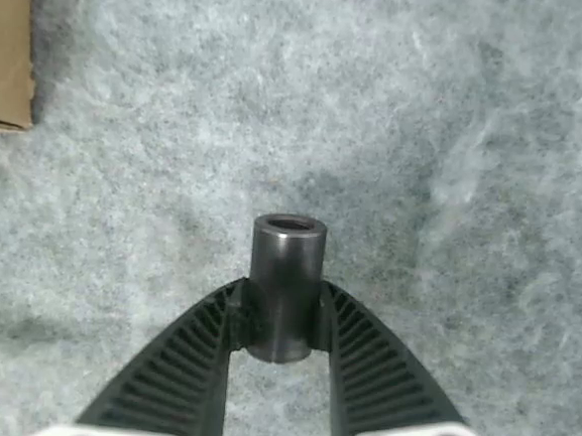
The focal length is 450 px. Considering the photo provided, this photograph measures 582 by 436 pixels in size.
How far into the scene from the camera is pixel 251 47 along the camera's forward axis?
0.456ft

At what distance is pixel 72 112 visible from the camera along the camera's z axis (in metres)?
0.14

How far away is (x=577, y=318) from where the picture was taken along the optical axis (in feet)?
0.43

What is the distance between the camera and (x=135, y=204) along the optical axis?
14.4 centimetres

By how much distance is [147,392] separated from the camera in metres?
0.09

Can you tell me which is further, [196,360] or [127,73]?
[127,73]

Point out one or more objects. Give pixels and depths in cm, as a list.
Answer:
- dark sleeve (288, 256): 11.1 cm

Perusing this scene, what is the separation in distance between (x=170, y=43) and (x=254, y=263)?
75 mm

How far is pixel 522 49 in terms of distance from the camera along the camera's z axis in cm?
13.0

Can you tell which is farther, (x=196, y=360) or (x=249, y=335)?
(x=249, y=335)

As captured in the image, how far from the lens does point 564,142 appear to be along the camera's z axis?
0.13 meters

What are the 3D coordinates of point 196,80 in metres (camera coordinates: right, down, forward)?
(-0.029, -0.042, 0.141)

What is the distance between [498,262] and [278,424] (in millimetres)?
83

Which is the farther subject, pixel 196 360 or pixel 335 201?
pixel 335 201

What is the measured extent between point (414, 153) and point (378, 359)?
2.58 inches

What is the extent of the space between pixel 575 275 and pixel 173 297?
0.396ft

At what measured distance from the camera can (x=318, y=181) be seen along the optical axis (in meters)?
0.14

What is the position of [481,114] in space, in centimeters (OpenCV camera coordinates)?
(5.6, -3.1, 13.2)
